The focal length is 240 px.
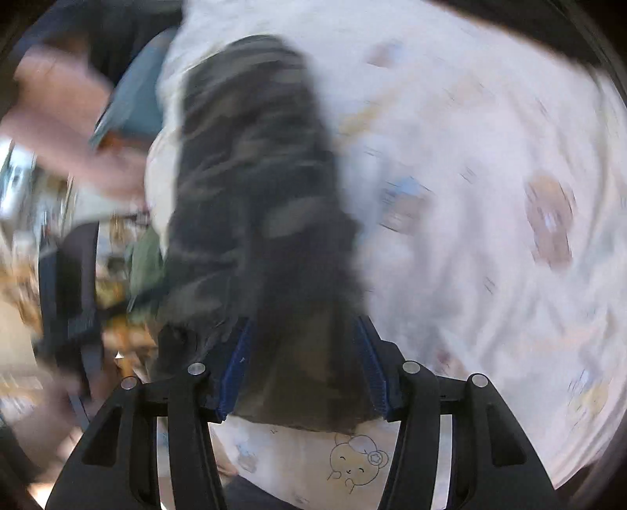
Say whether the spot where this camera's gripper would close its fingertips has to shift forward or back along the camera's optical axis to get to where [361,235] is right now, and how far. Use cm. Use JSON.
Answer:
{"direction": "forward", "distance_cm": 5.7}

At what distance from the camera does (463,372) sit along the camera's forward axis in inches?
5.01

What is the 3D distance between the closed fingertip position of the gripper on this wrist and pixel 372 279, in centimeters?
7.4

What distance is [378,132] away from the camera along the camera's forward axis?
0.587ft

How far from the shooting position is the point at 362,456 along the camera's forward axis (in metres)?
0.155

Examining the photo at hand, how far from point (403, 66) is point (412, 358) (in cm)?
25.8

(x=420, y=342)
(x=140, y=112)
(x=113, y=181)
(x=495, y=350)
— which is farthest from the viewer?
(x=113, y=181)

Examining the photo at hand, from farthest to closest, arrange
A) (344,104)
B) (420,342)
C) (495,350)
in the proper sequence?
(344,104) → (420,342) → (495,350)

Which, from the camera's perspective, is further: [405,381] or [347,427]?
[347,427]

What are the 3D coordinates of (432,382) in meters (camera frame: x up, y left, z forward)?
(-0.041, -0.044, 0.067)

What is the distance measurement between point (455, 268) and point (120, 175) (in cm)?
87.9

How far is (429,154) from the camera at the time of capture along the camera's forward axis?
15.3cm

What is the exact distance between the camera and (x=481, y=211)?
0.420 ft

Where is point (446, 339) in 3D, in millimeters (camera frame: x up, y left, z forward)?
(-53, -97, 139)

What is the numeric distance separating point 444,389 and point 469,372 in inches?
3.65

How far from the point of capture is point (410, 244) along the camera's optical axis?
0.533ft

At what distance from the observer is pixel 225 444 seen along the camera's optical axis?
0.245 metres

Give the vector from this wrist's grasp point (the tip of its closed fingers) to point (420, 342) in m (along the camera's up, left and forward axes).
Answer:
(-0.021, -0.081, 0.022)

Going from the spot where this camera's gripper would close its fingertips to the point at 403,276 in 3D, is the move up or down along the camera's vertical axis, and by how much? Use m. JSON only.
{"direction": "up", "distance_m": 0.026}

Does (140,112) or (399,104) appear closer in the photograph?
(399,104)

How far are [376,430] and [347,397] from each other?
4.7 centimetres

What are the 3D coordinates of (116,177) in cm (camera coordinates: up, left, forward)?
(27.6, 61.9, 57.7)

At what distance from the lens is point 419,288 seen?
0.513 feet

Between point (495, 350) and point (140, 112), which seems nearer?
point (495, 350)

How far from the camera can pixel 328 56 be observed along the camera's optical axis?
0.694 feet

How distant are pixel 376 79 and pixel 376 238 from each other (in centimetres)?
16.1

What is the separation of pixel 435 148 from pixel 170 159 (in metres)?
0.389
